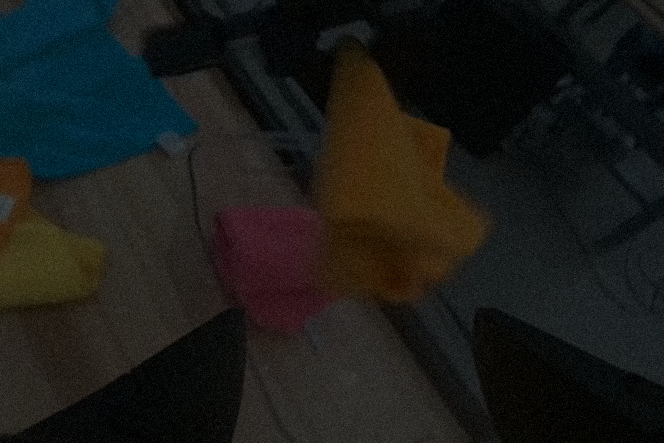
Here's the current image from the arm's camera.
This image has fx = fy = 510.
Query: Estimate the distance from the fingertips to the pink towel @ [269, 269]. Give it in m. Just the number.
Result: 0.271
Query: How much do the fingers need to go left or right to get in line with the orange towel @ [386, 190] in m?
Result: right 0.016
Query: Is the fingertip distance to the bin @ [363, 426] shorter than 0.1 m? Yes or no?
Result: No.
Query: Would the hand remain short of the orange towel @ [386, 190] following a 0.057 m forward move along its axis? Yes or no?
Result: Yes.
